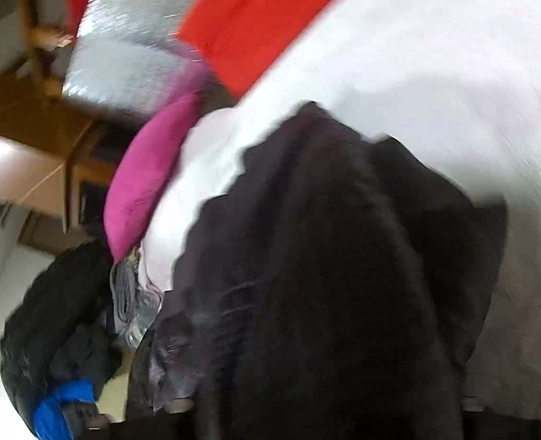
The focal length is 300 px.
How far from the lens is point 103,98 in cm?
87.3

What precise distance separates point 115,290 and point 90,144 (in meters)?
0.542

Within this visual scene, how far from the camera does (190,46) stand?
77.3 cm

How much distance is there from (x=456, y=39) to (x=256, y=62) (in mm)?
510

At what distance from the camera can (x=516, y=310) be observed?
77 mm

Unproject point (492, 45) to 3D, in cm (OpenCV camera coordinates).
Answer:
(12.1, -11.2, 11.4)

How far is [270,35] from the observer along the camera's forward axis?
0.535 meters

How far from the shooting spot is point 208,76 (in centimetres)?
87.5

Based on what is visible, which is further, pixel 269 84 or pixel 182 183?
pixel 182 183

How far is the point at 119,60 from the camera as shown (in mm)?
772

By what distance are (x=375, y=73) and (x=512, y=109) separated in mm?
126

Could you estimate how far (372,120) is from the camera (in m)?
0.183

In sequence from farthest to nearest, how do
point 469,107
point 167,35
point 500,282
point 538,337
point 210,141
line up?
1. point 167,35
2. point 210,141
3. point 469,107
4. point 500,282
5. point 538,337

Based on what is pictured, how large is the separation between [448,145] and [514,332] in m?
0.093

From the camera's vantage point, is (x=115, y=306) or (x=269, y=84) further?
(x=115, y=306)

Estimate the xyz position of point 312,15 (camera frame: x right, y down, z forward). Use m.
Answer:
(0.060, -0.408, 0.474)

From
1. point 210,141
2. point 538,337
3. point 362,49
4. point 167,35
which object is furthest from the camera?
point 167,35

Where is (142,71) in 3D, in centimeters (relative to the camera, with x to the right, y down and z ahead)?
(-43.6, -49.9, 82.2)

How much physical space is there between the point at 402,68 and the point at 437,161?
0.096 metres

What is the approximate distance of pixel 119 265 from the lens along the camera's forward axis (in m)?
0.818

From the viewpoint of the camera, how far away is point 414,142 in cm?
14.5

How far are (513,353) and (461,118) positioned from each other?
115mm

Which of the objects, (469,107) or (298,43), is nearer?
(469,107)
